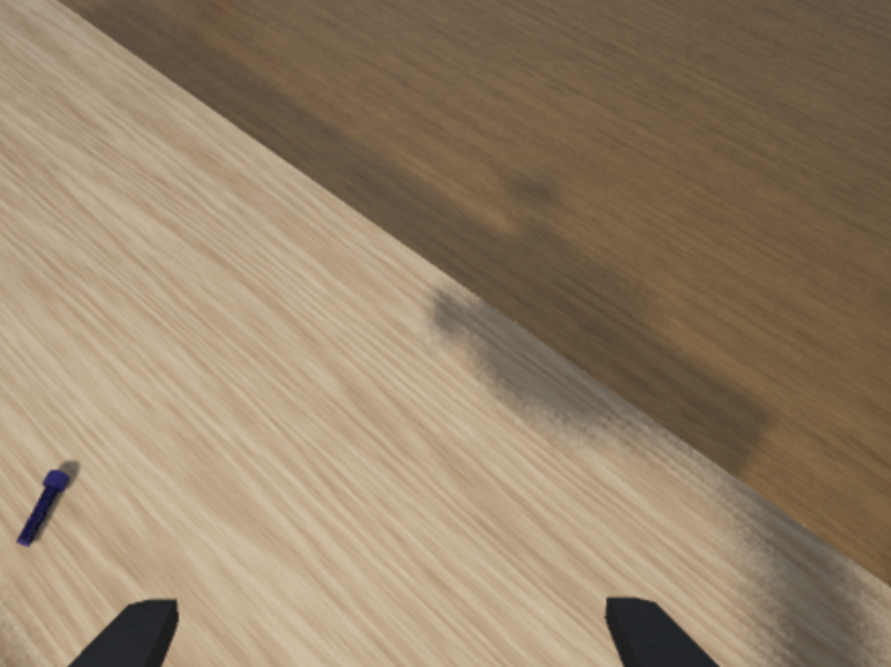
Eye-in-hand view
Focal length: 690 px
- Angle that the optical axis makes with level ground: 49°
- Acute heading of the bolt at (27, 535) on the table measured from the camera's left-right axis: 84°
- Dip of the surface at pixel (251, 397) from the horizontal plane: 0°
